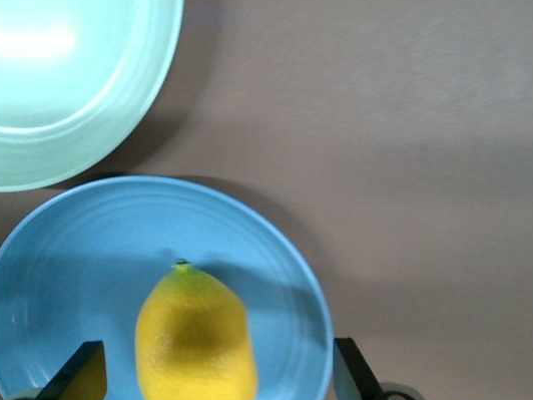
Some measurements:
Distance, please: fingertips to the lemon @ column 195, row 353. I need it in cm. 1.6
